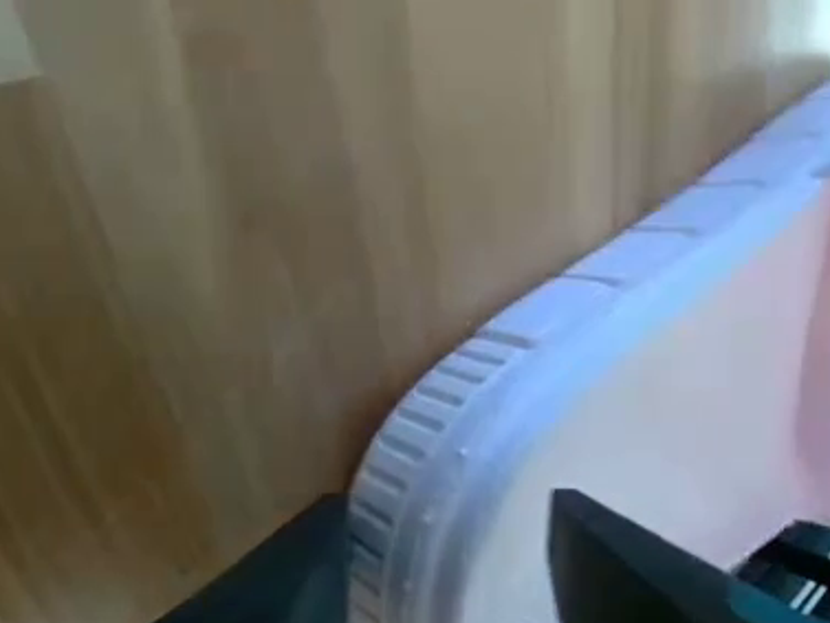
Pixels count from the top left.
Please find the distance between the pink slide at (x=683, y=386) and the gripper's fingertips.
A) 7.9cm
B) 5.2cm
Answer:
A)
